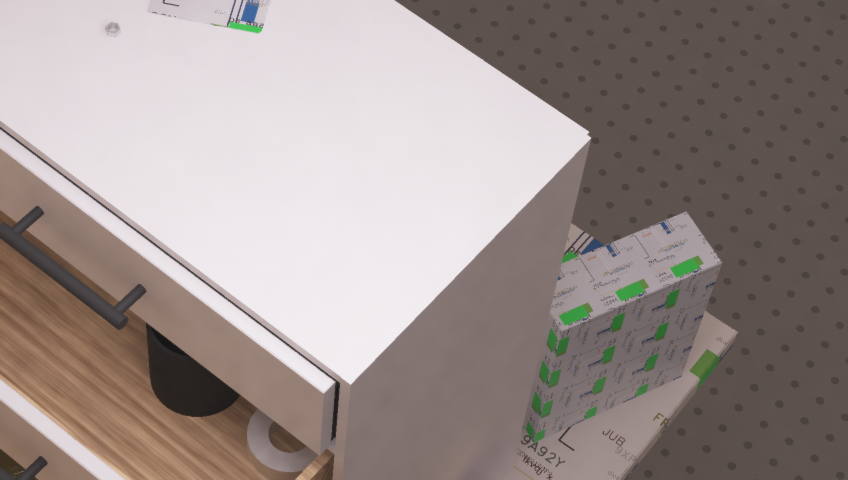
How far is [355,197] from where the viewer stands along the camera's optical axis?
1451 mm

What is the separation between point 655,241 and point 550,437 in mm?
235

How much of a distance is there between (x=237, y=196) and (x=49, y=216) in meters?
0.146

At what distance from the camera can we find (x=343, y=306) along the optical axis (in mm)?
1401

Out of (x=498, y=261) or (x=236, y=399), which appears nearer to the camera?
(x=498, y=261)

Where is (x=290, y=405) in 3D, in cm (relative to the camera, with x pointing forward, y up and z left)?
(142.6, -11.3, 9.2)

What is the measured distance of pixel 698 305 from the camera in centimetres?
187.8

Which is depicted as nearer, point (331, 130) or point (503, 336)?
point (331, 130)

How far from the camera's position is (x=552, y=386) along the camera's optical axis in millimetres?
1861

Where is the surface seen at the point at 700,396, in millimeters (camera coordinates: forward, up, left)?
(2689, -202, -357)

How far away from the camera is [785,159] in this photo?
290.8cm

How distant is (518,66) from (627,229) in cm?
30.7

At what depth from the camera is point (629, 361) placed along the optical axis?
1903mm

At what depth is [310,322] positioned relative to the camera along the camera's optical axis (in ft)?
4.568

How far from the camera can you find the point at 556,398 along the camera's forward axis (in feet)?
6.194

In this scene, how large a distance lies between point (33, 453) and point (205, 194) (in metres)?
0.235

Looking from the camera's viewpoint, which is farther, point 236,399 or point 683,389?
point 683,389
